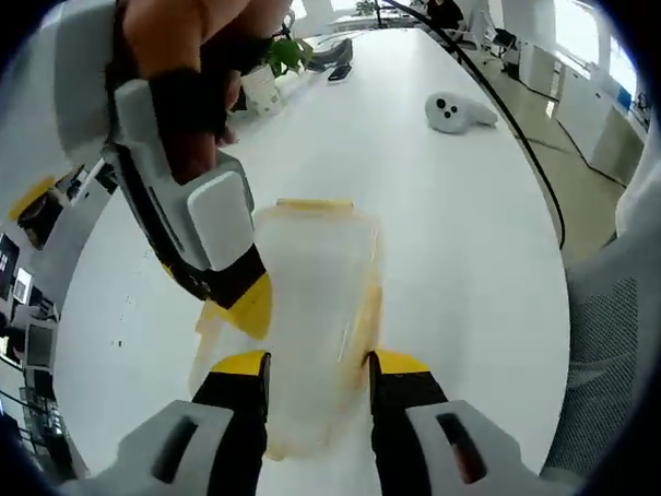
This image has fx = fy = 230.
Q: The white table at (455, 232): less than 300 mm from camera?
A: Yes
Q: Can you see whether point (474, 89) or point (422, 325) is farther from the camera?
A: point (474, 89)
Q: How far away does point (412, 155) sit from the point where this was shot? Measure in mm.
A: 277
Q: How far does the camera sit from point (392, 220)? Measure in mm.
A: 235
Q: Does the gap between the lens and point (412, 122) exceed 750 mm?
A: No
